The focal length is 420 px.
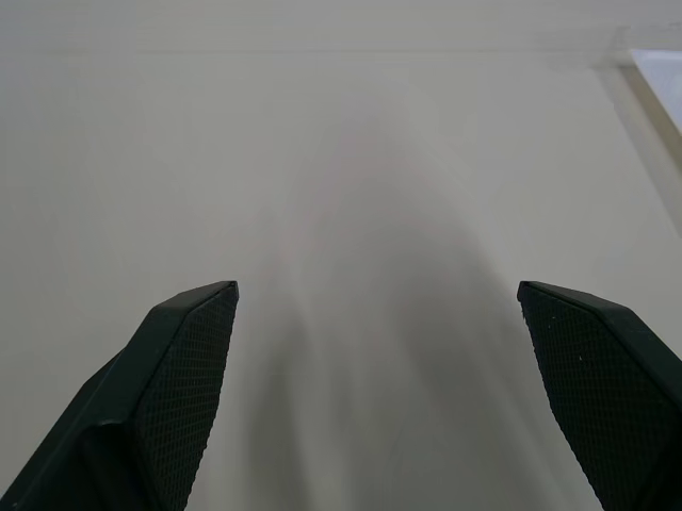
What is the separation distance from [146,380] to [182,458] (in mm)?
18

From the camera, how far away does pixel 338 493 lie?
0.400 feet

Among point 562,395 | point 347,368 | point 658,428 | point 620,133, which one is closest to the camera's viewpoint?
point 658,428

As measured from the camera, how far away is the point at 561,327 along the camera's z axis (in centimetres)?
8.3

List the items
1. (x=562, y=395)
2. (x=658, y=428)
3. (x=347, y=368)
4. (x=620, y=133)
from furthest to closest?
1. (x=620, y=133)
2. (x=347, y=368)
3. (x=562, y=395)
4. (x=658, y=428)

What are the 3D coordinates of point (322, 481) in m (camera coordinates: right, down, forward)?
(-0.006, 0.067, 0.124)

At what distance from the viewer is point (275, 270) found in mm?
166

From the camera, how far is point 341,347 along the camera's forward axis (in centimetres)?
14.8

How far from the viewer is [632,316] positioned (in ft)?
0.235

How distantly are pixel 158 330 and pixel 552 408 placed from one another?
79 mm

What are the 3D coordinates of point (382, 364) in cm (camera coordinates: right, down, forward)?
(1.4, 3.7, 14.3)

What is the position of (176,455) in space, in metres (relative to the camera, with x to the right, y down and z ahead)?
(-0.026, 0.032, 0.066)

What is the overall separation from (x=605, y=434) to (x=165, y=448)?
0.233 ft

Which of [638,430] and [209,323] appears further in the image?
[209,323]

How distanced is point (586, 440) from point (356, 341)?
84 mm

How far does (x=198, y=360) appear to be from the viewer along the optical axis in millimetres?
76

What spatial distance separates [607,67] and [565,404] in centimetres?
25.7

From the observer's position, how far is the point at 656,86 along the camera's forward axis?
24.1cm

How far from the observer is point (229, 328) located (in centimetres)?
9.8

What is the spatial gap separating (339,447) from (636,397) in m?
0.089

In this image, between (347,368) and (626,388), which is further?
(347,368)

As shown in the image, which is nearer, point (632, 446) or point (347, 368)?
point (632, 446)

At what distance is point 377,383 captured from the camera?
0.140 metres
